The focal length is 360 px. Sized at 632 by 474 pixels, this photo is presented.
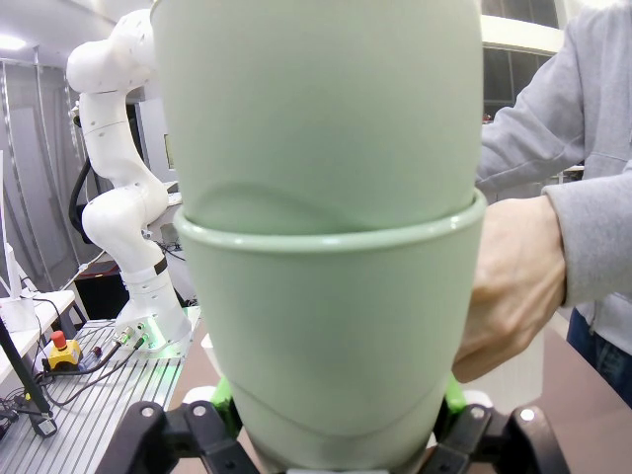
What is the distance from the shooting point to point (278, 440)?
0.089 meters

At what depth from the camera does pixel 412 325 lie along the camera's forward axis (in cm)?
7.0

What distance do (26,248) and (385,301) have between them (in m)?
4.050

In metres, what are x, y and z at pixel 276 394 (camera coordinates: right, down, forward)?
(-0.009, 0.035, 0.079)

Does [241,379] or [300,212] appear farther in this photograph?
[241,379]

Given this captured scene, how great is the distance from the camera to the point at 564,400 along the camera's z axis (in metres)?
0.341

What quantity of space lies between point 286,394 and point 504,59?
7035 millimetres

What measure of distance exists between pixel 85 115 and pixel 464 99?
79.4 cm

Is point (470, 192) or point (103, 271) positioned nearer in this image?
point (470, 192)

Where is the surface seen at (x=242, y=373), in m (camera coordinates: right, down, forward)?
(-0.018, 0.031, 0.082)

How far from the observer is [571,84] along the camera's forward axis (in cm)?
38.3

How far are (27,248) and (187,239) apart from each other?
4.021 meters

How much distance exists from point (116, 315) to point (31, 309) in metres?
1.516

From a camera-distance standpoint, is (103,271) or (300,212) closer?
(300,212)

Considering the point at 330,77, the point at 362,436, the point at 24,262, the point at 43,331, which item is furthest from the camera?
the point at 24,262

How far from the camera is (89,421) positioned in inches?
22.60

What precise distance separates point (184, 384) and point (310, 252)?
0.514m

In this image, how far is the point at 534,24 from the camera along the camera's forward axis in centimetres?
474.5

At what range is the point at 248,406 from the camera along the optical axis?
0.291 ft

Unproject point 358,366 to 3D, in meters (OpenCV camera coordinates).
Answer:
(0.009, 0.025, 0.071)

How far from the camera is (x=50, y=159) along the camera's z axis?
3.389 metres

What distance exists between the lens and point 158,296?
0.793 m

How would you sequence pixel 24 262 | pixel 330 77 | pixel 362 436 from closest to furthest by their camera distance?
pixel 330 77
pixel 362 436
pixel 24 262
